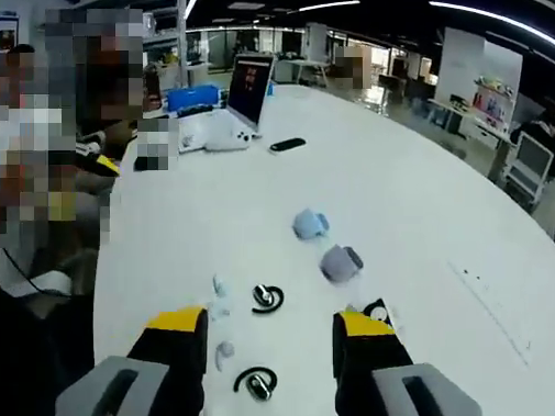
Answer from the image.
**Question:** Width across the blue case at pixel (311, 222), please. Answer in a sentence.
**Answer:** The blue case at pixel (311, 222) has a width of 5.9 centimeters.

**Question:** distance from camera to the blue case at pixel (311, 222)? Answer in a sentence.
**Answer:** The range from the camera to the blue case at pixel (311, 222) is 37.4 centimeters.

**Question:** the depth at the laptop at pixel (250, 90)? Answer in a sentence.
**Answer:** From where the picture was taken, the laptop at pixel (250, 90) is about 70.0 centimeters away.

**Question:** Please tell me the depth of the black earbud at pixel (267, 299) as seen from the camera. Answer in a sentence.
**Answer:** Looking through the camera, the black earbud at pixel (267, 299) is about 27.7 centimeters away.

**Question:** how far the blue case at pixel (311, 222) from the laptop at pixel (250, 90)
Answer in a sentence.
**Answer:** Taking depth into account, the blue case at pixel (311, 222) and the laptop at pixel (250, 90) are 53.8 centimeters apart.

